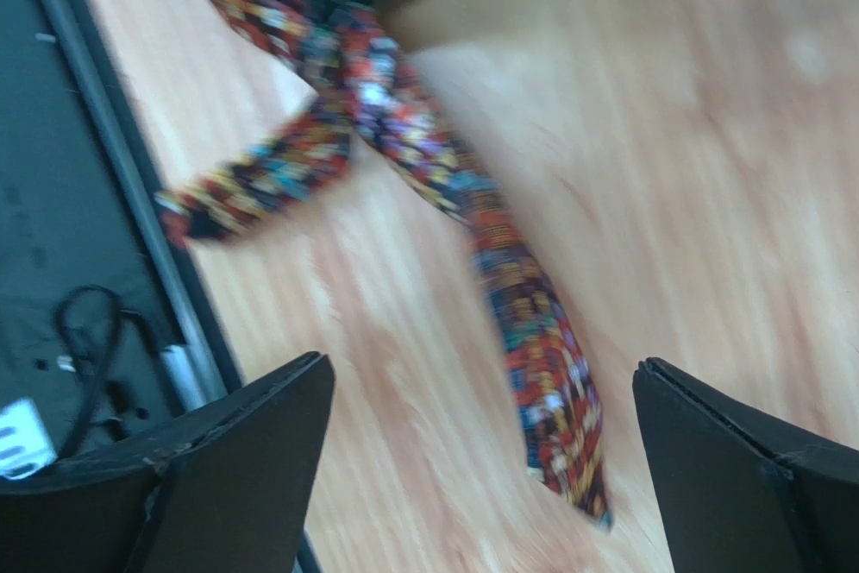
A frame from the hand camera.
Where does the fabric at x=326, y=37 sit, left or right, with respect to the gripper?
Left.
Depth of the fabric from the viewer, in cm?
~23cm.
